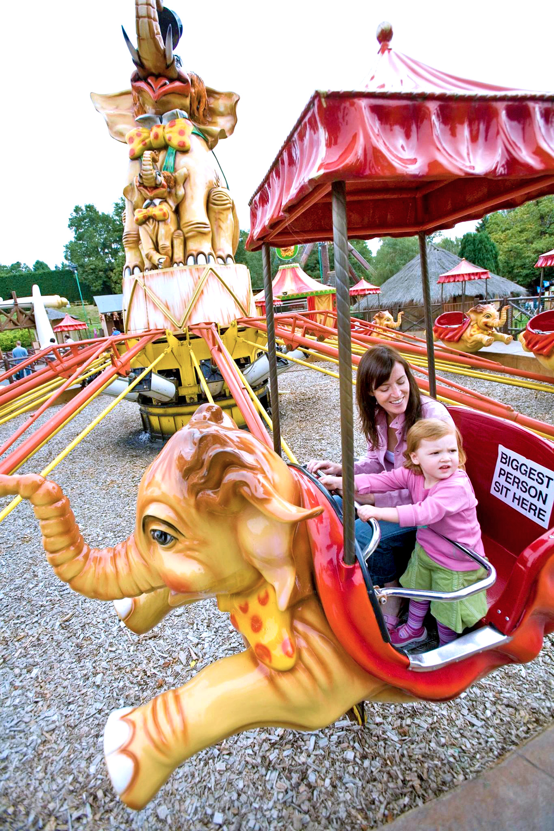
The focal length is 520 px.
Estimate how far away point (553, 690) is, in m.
2.432
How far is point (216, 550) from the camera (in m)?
1.696
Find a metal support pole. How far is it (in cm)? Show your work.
Location: (345, 365)
Endpoints: (338, 182), (352, 564)
Span in the image = √((352 − 338)² + (564 − 182)²) = 382 px
Actual span ≈ 119.6 cm
Depth = focal length × actual span ÷ span in the image = 520 × 119.6 ÷ 382 = 162.8 cm
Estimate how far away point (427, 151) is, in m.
1.512
